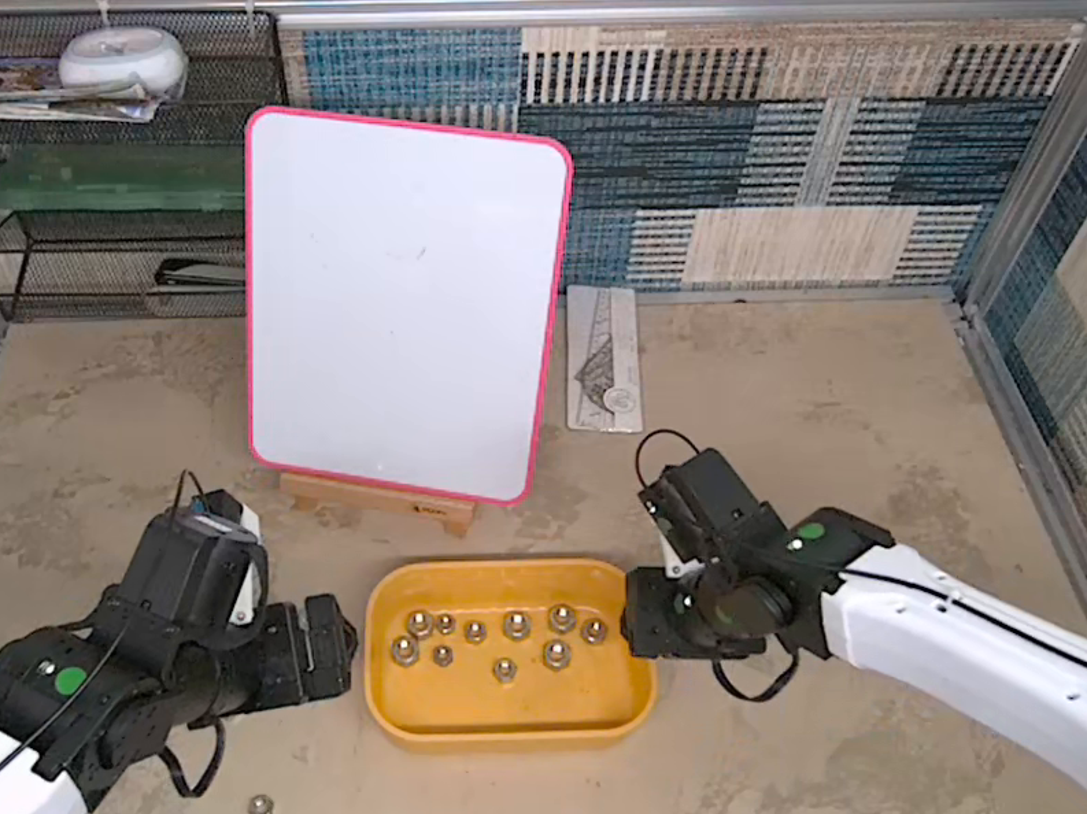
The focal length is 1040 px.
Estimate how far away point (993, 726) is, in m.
0.528
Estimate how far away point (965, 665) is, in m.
0.527
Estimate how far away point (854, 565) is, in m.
0.597
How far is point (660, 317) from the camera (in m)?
1.216
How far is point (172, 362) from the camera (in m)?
1.176
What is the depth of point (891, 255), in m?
1.235
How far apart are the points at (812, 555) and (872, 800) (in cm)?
37.9
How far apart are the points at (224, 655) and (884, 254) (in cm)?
95.0
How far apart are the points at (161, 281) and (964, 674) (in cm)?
86.5
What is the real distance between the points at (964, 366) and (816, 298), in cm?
18.1
